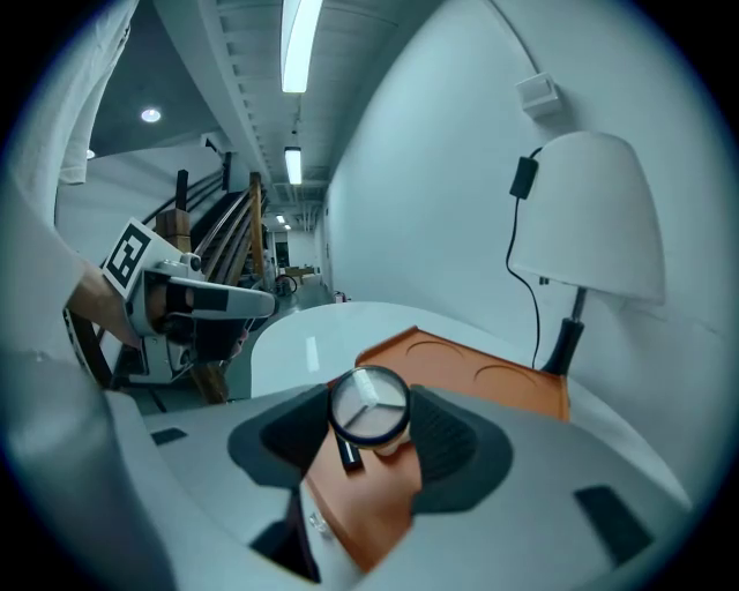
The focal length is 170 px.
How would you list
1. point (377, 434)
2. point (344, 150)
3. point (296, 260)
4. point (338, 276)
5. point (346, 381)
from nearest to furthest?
1. point (377, 434)
2. point (346, 381)
3. point (344, 150)
4. point (338, 276)
5. point (296, 260)

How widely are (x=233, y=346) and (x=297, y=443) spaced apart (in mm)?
160

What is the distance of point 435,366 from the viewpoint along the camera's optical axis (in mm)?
213

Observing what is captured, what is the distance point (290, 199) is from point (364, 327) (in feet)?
13.864

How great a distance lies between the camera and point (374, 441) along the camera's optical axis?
7.5 centimetres

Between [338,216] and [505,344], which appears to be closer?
[505,344]

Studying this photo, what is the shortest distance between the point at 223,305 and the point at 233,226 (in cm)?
199.7

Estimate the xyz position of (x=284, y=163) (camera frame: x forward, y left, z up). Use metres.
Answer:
(2.387, 1.490, 2.330)

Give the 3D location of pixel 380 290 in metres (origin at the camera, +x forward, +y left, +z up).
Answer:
(1.123, -0.061, 0.050)

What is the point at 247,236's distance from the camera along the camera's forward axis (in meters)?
2.105

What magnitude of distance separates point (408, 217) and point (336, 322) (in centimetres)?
55.9

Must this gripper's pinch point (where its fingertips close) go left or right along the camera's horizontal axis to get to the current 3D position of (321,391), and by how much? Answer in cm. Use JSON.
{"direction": "left", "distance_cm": 1.9}

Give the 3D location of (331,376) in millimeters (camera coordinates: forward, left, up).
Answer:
(294, 70, -142)

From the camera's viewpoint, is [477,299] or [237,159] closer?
[477,299]

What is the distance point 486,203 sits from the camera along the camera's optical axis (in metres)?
0.382

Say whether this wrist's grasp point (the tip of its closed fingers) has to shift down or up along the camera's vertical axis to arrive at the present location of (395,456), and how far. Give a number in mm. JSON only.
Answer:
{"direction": "down", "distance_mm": 120}

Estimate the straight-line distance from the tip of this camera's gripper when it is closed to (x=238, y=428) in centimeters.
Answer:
7.6

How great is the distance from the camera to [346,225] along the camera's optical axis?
178.8 centimetres

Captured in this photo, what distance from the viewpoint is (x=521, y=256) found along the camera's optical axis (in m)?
0.187

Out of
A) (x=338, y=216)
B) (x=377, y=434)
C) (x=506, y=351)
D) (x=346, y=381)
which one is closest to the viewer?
(x=377, y=434)

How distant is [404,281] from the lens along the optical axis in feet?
2.718

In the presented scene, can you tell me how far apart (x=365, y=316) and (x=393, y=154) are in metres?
0.862

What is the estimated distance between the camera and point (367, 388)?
0.315ft

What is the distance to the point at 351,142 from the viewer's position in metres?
1.395

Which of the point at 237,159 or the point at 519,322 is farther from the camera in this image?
the point at 237,159

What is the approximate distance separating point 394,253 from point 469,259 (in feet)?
1.559

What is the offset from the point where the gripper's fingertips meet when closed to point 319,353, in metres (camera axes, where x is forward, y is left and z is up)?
(0.260, 0.107, -0.070)
